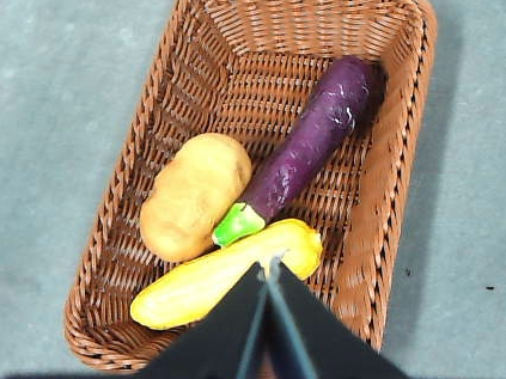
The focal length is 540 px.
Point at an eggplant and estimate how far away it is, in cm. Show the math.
Location: (312, 145)
Opposite edges: (248, 235), (370, 62)
Size in the image = sqrt((370 - 248)^2 + (235 - 62)^2) = 212 px
Physical size ≈ 15.1 cm
Depth = focal length * physical size / size in the image = 540 * 15.1 / 212 = 38.5 cm
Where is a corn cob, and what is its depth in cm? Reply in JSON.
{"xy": [207, 285], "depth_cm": 34.0}
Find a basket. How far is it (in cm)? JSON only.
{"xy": [242, 63], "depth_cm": 44.4}
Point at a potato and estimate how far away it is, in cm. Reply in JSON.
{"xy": [195, 195], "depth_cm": 34.0}
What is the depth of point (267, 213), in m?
0.340
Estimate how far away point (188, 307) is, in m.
0.341
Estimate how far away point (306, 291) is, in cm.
11.0
